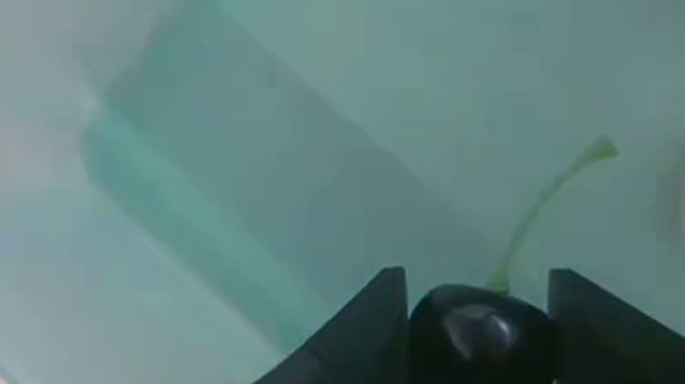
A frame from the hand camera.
Q1. Between the dark cherry near (476, 361) and the spot at (520, 73), which is further from where the shot was taken?
A1. the spot at (520, 73)

Q2. How far is the dark cherry near (476, 361) away from the spot at (618, 364)?
A2. around 0.025 meters

Q3. Kindly provide the distance between the spot at (432, 353) and the spot at (365, 33).
A3. around 0.109 meters

Q4. Which is the far one, the spot at (618, 364) or the spot at (365, 33)?
A4. the spot at (365, 33)

Q5. Which is the more faraway one, the spot at (210, 346) or the spot at (432, 353)?
A5. the spot at (210, 346)

Q6. Find the distance between the spot at (310, 8) and the camera.
A6. around 0.177 meters

